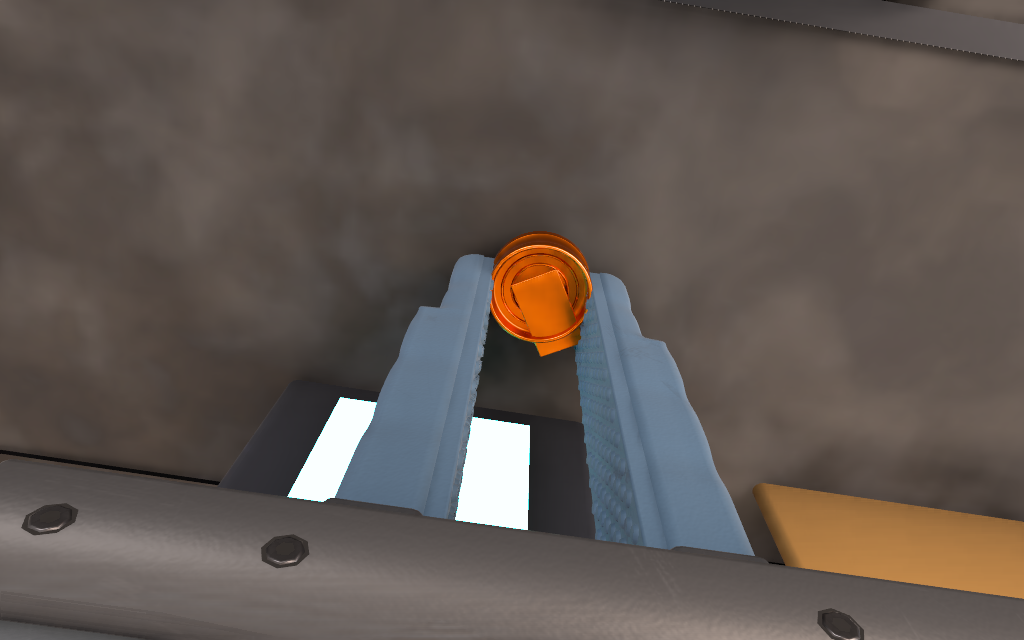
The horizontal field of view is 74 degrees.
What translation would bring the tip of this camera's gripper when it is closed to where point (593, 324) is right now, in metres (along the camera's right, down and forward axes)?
(0.014, 0.007, -0.034)

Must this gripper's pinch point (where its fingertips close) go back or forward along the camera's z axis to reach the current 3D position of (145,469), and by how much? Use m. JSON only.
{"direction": "forward", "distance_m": 0.031}

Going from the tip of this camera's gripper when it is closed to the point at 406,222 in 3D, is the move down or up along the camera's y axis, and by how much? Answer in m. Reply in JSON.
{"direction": "up", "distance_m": 0.023}

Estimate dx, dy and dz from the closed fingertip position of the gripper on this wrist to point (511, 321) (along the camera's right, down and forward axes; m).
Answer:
(-0.007, 0.006, -0.010)

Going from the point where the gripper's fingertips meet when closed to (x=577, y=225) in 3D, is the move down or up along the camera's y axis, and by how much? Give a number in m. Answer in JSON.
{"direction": "up", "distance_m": 0.022}

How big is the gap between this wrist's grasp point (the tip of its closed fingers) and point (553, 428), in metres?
0.04

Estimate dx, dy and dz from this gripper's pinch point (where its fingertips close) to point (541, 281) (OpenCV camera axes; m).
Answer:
(0.001, -0.005, -0.018)

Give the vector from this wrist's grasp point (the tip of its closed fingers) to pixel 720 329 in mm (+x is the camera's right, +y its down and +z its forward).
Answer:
(57, 9, 2)

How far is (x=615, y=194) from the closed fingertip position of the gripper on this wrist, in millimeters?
40

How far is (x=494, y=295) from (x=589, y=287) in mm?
27

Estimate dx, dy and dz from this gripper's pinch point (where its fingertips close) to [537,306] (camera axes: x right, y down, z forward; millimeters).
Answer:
(0, 2, -15)

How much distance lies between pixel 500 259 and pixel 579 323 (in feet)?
0.10

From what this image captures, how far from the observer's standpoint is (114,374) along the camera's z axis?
0.22m

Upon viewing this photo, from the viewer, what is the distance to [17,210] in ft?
0.67

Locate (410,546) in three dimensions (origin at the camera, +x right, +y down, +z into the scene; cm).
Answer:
(-1.1, 2.4, 7.3)

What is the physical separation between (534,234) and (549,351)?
34 millimetres

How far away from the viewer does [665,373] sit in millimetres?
146

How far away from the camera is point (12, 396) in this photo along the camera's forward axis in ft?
0.75

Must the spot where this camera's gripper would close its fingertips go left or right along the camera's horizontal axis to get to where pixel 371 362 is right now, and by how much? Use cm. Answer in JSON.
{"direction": "left", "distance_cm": 5.2}

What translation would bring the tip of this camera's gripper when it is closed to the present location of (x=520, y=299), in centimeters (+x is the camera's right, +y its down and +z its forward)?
(-0.5, 0.0, -1.5)
